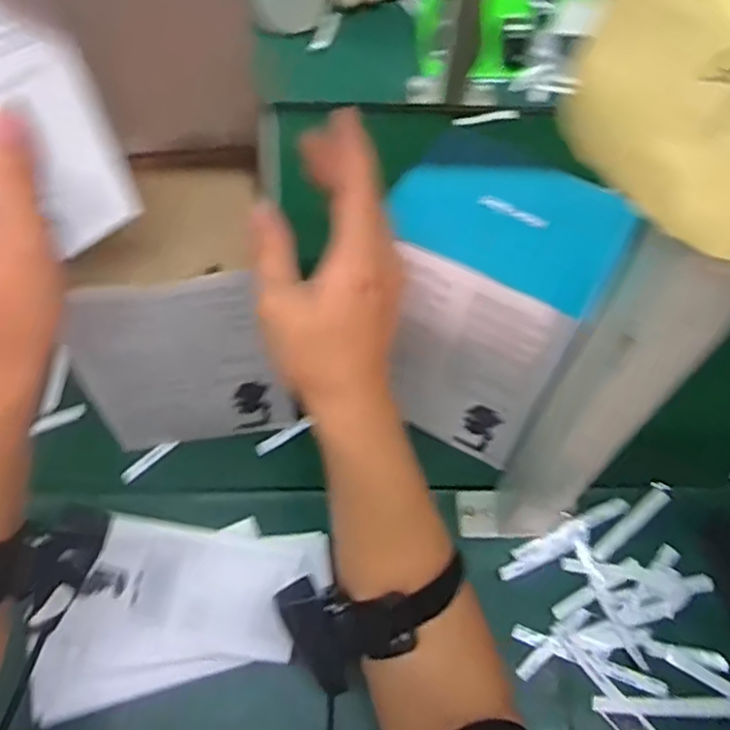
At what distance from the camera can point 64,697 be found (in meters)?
0.480

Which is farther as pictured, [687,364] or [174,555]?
[174,555]

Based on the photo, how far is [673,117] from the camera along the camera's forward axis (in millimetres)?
214

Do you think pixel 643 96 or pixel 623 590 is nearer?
pixel 643 96

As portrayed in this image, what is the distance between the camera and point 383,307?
1.225 feet

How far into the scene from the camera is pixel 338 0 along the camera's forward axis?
97.0 cm

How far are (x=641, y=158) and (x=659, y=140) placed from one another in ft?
0.038

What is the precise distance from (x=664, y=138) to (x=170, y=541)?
444mm

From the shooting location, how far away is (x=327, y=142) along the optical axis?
36.1 cm

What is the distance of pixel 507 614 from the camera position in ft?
1.748

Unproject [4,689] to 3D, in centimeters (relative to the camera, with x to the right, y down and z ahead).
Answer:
(-21.0, 18.9, 39.4)

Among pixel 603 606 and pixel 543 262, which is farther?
pixel 603 606

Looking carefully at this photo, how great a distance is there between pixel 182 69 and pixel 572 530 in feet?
1.500

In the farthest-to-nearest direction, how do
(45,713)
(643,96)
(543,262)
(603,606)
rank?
1. (603,606)
2. (45,713)
3. (543,262)
4. (643,96)

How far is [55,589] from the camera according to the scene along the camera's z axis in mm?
387

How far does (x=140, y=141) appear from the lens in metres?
0.440

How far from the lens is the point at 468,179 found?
460 millimetres

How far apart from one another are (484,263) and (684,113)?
0.732 ft

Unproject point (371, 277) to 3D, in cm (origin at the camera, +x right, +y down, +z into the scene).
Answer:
(0.3, -4.7, 35.9)

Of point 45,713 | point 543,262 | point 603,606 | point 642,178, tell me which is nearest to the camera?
point 642,178

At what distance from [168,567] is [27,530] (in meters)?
0.152

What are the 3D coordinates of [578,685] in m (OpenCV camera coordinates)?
(0.161, 0.241, 0.508)

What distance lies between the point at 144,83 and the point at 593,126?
29.1 cm
